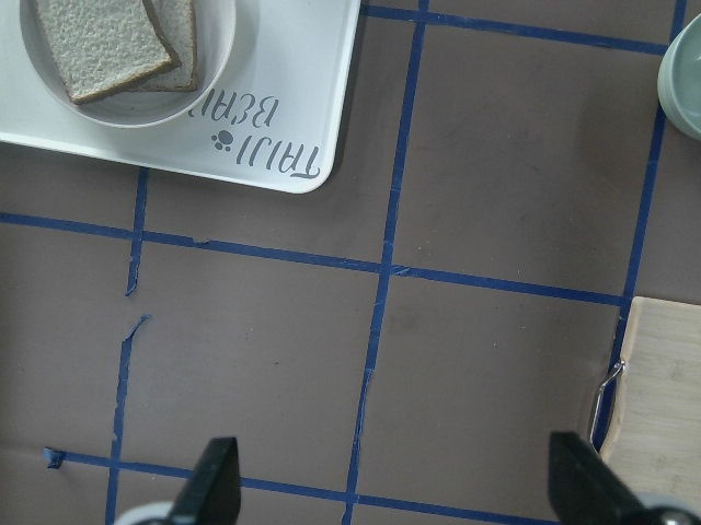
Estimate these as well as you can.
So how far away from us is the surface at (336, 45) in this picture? 0.477 m.
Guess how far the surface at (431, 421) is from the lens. 0.511 m.
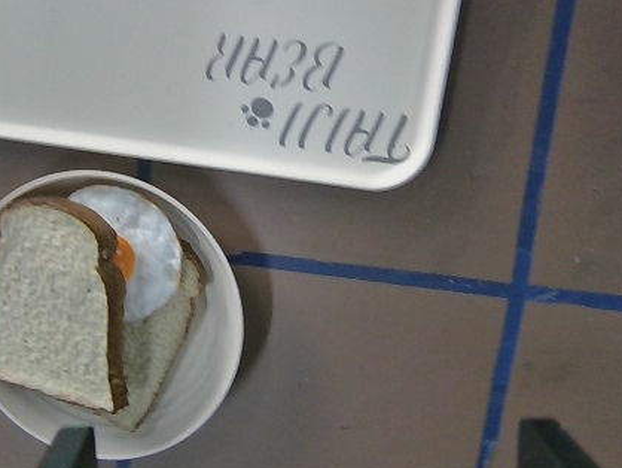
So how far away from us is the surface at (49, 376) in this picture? 0.448 m.
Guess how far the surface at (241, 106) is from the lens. 0.433 m.
